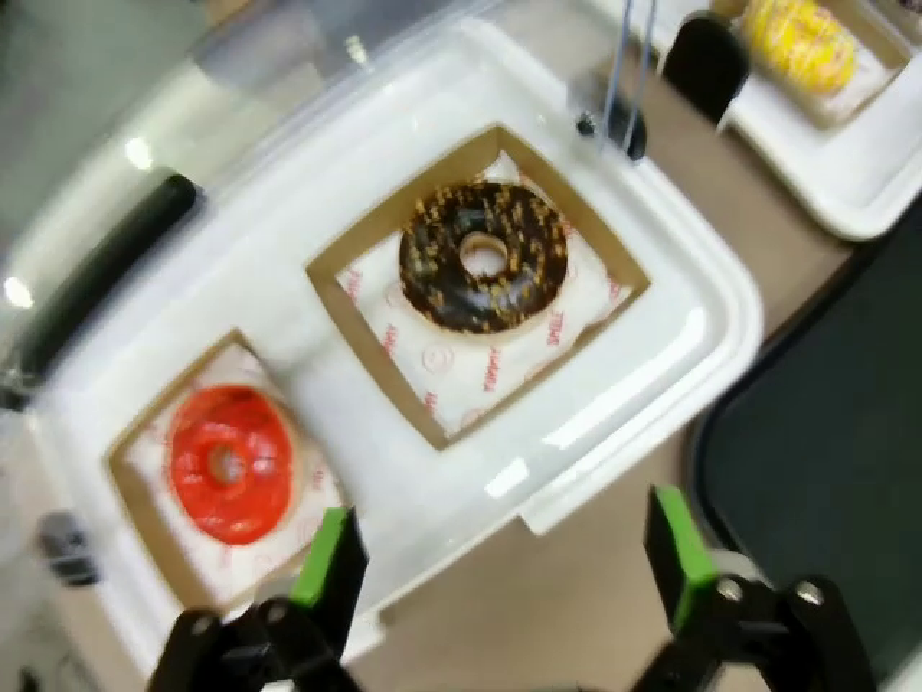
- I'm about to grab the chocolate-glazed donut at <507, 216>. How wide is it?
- The real width of the chocolate-glazed donut at <507, 216> is roughly 89 mm.
